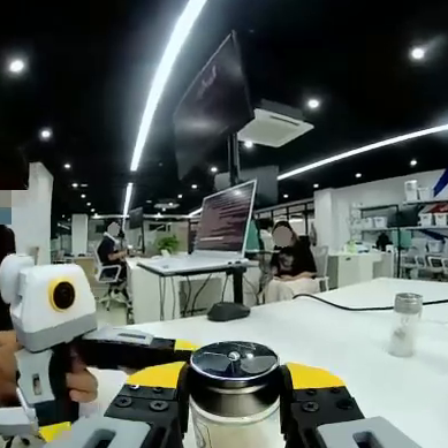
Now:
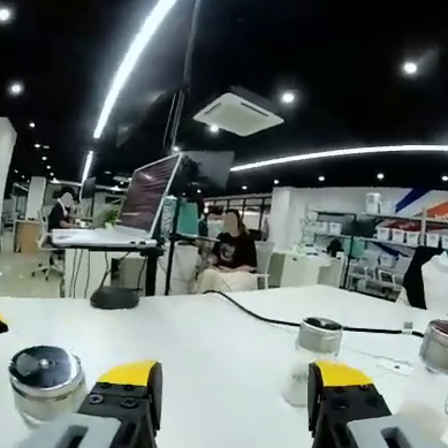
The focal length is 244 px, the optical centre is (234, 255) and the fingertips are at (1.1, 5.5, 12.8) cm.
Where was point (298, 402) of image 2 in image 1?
[404, 353]
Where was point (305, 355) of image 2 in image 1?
[402, 318]
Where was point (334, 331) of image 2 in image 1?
[420, 297]
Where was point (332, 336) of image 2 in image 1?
[419, 301]
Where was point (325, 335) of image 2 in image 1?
[415, 301]
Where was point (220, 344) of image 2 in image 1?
[332, 331]
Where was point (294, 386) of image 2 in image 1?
[398, 342]
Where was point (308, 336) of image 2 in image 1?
[401, 304]
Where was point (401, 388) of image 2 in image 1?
out of view
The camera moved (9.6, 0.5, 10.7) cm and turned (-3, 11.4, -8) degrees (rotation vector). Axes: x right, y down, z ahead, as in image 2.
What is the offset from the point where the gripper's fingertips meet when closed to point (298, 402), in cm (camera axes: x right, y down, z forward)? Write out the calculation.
In image 1: (404, 353)
Lens distortion: too large to triangulate
Estimated depth ≈ 20.8 cm
Right of the camera ≈ 6.5 cm
Down from the camera ≈ 14.9 cm
From the fingertips = (right, down, depth) - fingertips = (6.5, 14.9, 20.8) - (1.1, 5.5, 12.8) = (5.4, 9.4, 8.0) cm
Between the fingers? no
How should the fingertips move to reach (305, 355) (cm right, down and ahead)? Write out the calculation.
In image 1: (402, 318)
Lens distortion: too large to triangulate
Estimated depth ≈ 20.9 cm
Right of the camera ≈ 6.7 cm
Down from the camera ≈ 9.4 cm
From the fingertips = (right, down, depth) - fingertips = (6.7, 9.4, 20.9) - (1.1, 5.5, 12.8) = (5.6, 3.9, 8.1) cm
Between the fingers? no
